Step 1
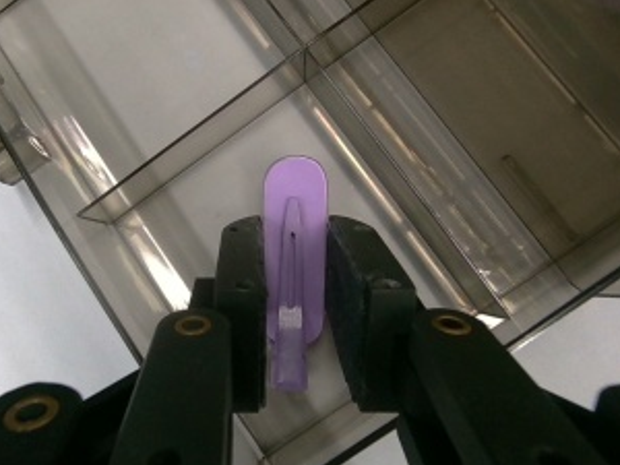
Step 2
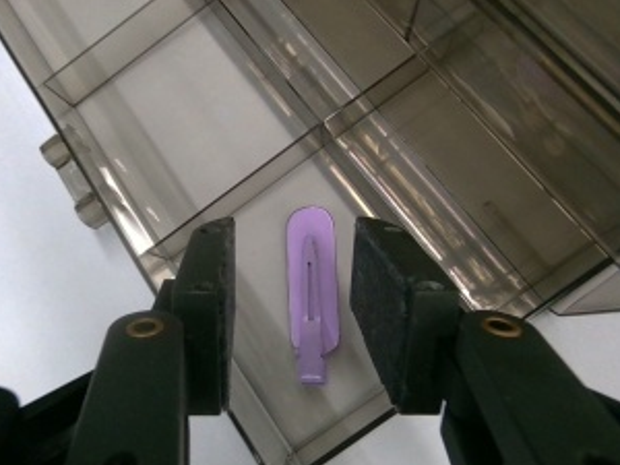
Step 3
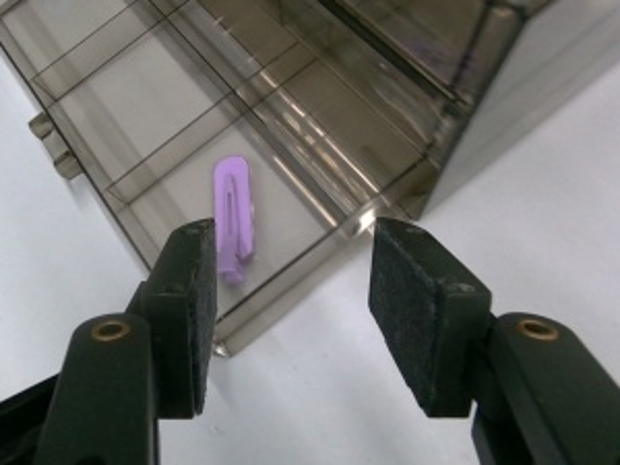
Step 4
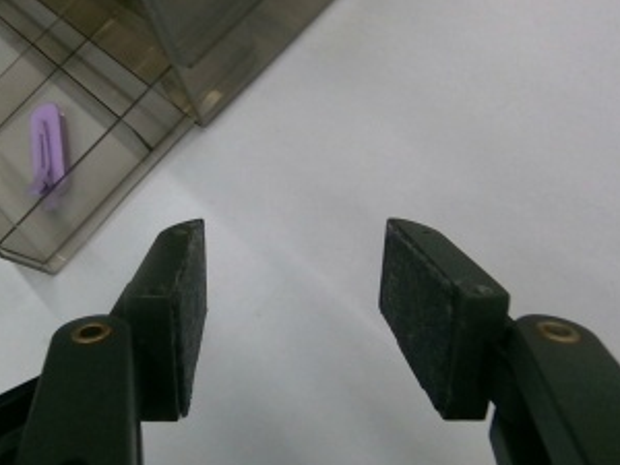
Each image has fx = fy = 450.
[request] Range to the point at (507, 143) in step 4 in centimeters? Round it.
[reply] 18 centimetres.
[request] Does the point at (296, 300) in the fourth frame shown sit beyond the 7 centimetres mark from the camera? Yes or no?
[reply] Yes.
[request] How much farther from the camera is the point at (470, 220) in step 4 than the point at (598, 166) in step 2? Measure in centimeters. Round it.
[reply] 2 centimetres.
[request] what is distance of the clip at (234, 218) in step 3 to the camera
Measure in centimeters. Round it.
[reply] 17 centimetres.
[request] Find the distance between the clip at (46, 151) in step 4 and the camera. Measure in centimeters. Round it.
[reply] 18 centimetres.
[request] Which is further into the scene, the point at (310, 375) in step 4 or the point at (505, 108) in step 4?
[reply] The point at (505, 108) in step 4.
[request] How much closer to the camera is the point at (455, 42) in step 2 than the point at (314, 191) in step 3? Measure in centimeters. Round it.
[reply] 3 centimetres.
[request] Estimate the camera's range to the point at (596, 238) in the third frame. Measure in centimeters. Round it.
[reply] 17 centimetres.
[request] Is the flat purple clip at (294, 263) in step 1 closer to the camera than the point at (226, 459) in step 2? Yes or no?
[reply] Yes.
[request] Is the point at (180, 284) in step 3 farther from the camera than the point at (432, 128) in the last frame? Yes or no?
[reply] No.
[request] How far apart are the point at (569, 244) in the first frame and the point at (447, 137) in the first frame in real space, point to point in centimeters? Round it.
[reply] 4 centimetres.
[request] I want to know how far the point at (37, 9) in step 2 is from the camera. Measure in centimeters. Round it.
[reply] 17 centimetres.
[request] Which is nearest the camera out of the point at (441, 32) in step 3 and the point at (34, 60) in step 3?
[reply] The point at (441, 32) in step 3.
